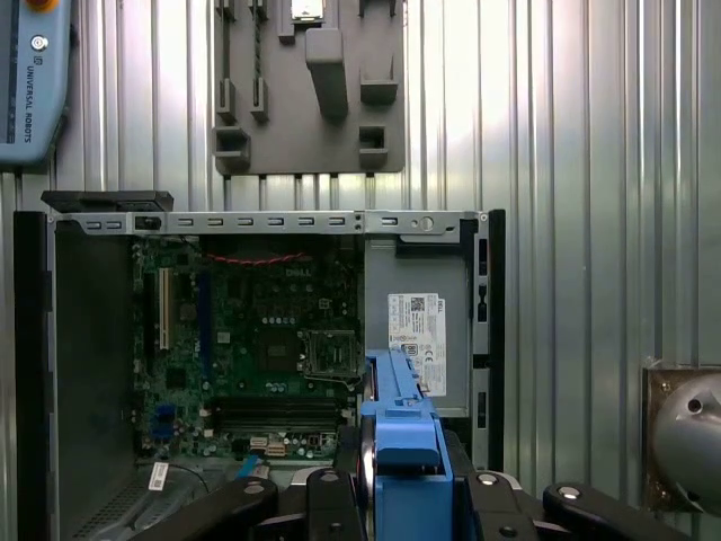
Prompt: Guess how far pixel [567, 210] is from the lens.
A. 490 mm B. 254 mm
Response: A

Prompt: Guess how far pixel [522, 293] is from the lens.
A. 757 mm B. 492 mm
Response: B

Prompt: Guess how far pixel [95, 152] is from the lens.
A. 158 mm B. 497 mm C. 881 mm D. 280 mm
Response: B

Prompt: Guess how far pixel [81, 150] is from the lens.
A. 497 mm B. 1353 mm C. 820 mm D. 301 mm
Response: A

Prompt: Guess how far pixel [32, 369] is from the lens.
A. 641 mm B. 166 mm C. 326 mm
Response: C

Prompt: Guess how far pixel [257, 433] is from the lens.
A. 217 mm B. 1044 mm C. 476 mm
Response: C

